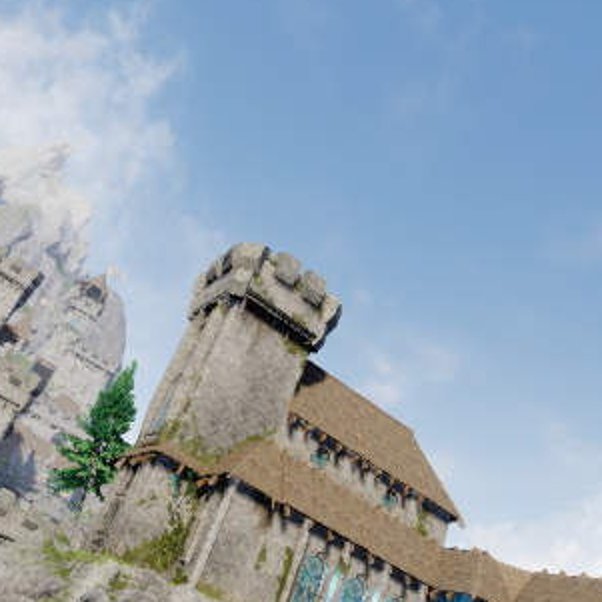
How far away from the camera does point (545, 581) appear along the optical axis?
1458 inches

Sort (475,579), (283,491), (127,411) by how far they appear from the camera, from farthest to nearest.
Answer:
(127,411) → (475,579) → (283,491)

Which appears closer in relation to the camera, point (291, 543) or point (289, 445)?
point (291, 543)

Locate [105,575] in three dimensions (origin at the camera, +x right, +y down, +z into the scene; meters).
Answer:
(-9.40, 13.15, 28.97)

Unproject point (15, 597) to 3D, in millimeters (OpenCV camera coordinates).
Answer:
(-14736, 15279, 30815)

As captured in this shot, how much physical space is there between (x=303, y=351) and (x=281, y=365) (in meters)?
2.00

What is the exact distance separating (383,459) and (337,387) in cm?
592

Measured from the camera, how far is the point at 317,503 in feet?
114

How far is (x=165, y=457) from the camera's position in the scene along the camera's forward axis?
109 ft

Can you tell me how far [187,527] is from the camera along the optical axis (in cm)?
3281

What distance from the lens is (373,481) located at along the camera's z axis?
133 ft

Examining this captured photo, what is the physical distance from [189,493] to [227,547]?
4.02 meters

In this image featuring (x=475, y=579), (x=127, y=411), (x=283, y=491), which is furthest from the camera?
(x=127, y=411)

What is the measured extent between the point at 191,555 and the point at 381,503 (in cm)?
1462

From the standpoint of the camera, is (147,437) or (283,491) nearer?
(283,491)

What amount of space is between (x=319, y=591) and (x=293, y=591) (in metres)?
1.72

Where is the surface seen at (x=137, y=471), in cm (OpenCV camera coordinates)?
(-953, 992, 3564)

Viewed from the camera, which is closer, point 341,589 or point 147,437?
point 341,589

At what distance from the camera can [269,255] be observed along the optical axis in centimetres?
4043

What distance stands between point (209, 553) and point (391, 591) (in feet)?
39.3

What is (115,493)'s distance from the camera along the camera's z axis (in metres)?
35.5

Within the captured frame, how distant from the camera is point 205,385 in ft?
118

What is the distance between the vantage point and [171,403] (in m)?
35.5
